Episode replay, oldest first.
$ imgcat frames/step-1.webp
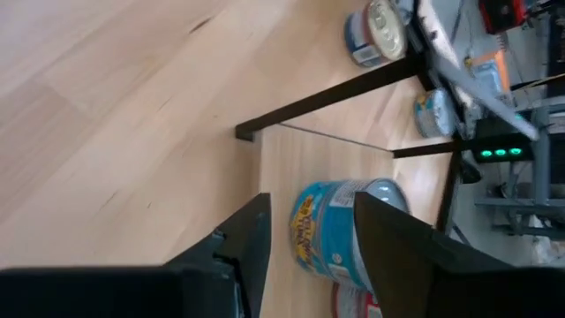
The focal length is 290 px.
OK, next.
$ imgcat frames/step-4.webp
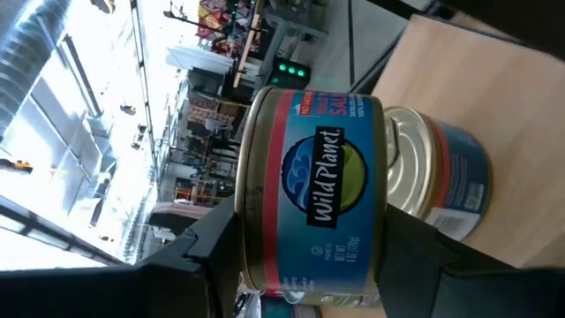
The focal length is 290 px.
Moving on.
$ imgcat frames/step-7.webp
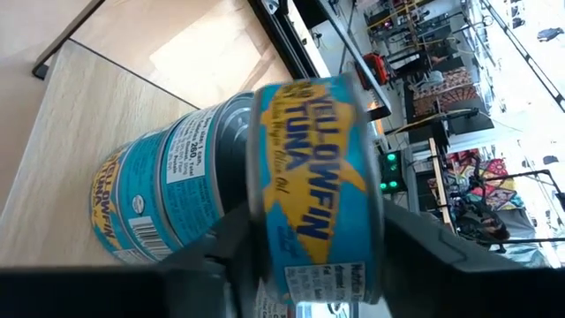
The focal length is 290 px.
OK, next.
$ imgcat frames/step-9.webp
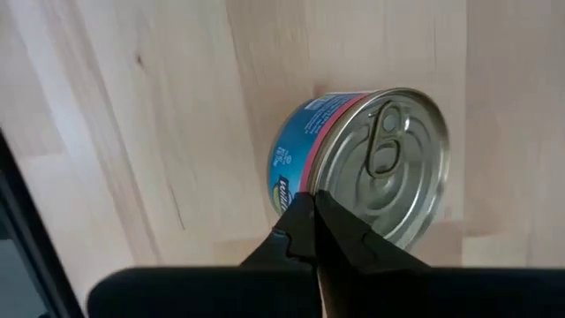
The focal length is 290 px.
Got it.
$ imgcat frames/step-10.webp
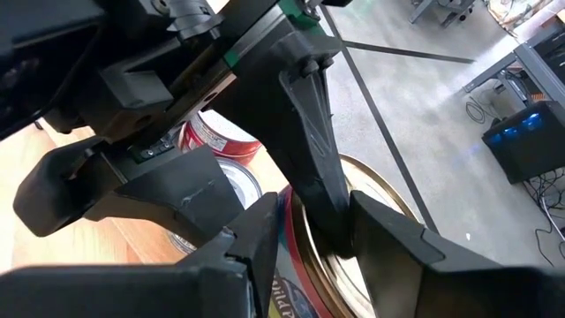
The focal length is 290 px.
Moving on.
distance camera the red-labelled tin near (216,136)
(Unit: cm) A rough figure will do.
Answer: Approximately 27cm.
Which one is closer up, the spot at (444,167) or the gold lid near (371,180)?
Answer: The gold lid near (371,180).
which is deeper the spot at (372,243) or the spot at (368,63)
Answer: The spot at (368,63).
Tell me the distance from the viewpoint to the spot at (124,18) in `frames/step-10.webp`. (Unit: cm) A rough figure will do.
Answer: Approximately 8cm.
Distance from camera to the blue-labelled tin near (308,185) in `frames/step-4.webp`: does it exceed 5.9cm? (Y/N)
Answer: Y.
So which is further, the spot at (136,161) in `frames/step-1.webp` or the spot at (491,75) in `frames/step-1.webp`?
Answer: The spot at (491,75) in `frames/step-1.webp`.
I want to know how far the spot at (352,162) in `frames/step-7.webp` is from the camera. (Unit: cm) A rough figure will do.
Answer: Approximately 8cm.
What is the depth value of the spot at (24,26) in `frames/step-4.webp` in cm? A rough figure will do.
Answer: Approximately 235cm.
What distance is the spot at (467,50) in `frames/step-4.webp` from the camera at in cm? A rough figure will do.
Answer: Approximately 20cm.
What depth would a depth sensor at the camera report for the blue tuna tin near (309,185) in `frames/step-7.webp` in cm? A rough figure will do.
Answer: Approximately 8cm.
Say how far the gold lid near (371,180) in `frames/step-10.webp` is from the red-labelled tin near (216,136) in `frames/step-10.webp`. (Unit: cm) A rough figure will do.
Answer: Approximately 17cm.
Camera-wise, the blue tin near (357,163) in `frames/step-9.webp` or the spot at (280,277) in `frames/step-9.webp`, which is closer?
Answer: The spot at (280,277) in `frames/step-9.webp`.
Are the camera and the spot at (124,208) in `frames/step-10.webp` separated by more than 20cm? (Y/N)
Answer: N.
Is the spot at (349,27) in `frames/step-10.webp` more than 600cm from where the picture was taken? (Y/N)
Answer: N.
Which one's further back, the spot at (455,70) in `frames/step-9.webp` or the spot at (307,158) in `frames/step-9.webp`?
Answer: The spot at (455,70) in `frames/step-9.webp`.
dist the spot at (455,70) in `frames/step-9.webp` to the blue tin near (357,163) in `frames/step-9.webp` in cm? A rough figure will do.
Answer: Approximately 11cm.
